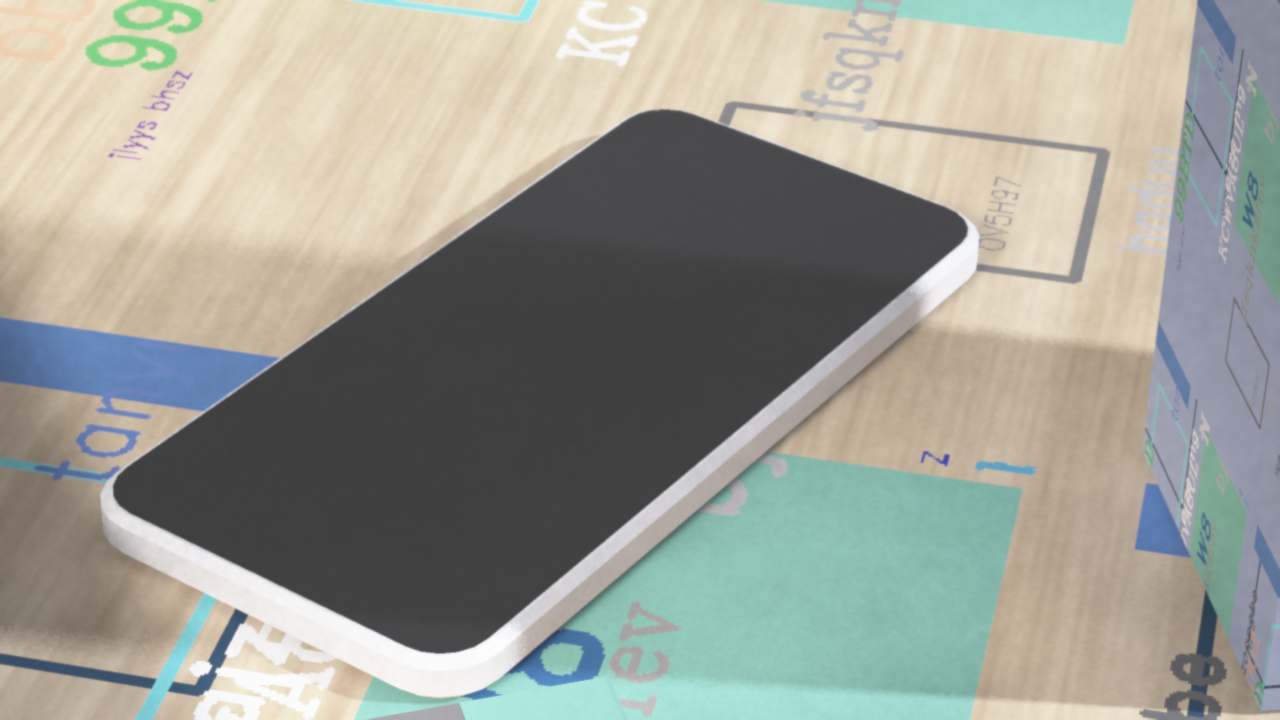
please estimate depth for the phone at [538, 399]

~54.5 cm

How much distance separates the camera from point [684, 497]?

~52.7 cm

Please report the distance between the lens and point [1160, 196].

~61.5 cm

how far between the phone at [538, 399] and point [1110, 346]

~10.2 cm

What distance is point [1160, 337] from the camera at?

~53.3 cm

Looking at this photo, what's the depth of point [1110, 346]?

~57.5 cm

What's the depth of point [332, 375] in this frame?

~55.0 cm

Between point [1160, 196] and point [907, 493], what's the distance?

~10.6 cm

